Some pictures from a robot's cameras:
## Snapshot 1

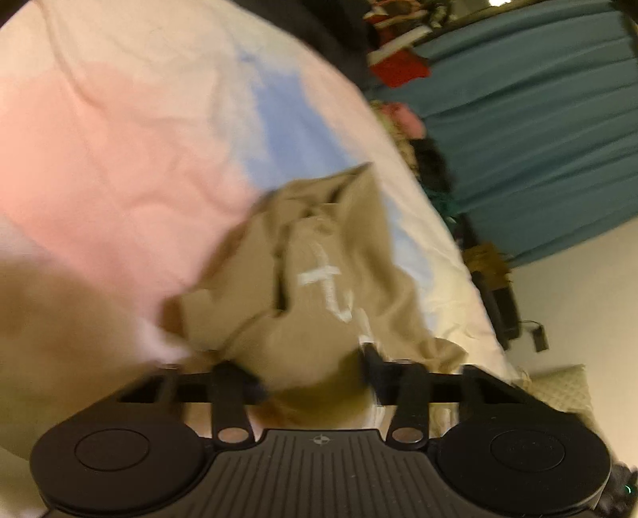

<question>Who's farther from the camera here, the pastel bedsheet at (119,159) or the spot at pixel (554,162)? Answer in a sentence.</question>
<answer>That's the spot at pixel (554,162).</answer>
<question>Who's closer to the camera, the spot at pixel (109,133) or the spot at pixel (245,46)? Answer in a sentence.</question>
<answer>That would be the spot at pixel (109,133).</answer>
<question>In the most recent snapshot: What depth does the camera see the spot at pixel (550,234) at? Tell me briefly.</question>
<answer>Close to 161.8 cm.</answer>
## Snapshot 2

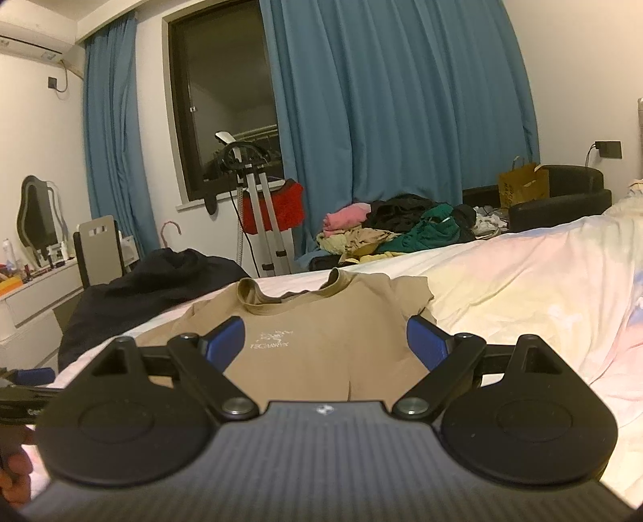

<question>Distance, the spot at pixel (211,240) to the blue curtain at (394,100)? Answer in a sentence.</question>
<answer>I get 135.1 cm.</answer>
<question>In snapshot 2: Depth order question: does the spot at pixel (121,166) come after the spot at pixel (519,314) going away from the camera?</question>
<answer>Yes.</answer>
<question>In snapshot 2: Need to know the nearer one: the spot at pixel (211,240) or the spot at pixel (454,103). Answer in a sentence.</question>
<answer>The spot at pixel (454,103) is nearer the lens.</answer>
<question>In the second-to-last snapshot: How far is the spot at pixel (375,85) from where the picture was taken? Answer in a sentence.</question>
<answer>I'd estimate 118.8 cm.</answer>
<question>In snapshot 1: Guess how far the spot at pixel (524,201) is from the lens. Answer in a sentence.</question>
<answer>Its depth is about 151.3 cm.</answer>
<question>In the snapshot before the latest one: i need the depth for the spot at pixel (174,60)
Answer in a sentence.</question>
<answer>It's 15.3 cm away.</answer>
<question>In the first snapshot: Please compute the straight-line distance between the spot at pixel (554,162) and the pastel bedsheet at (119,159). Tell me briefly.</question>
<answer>approx 198.3 cm</answer>
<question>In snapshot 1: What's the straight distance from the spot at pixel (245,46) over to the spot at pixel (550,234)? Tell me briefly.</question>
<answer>Around 217.4 cm.</answer>
